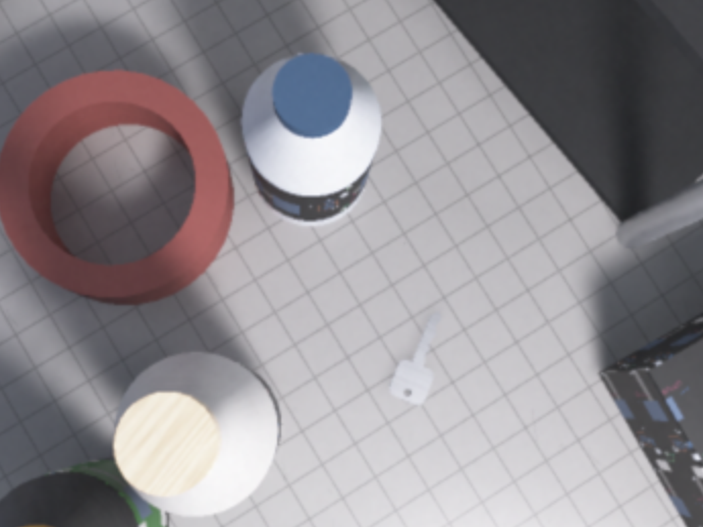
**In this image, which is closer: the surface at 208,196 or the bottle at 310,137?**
The bottle at 310,137.

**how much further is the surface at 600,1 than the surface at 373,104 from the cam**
114 millimeters.

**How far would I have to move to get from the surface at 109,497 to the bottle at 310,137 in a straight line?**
158 millimeters.

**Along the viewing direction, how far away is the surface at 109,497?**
456 millimeters.

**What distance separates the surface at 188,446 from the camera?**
347 millimeters.

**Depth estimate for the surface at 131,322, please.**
580 millimeters.

